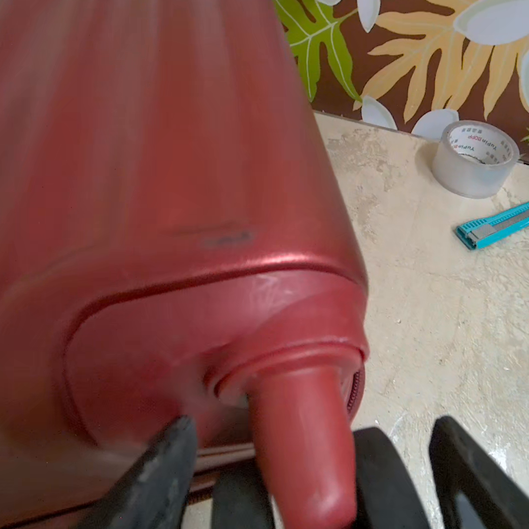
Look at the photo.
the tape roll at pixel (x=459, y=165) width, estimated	9.2 centimeters
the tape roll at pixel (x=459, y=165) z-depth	41.7 centimeters
